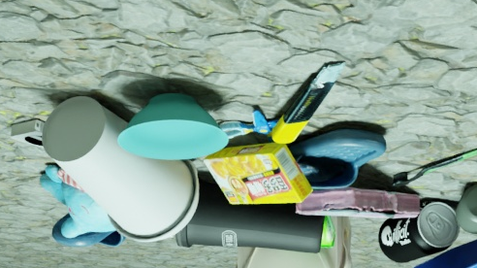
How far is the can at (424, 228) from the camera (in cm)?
140.9
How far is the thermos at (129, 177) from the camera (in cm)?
108.7
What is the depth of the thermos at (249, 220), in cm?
130.0
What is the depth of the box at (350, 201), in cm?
126.1
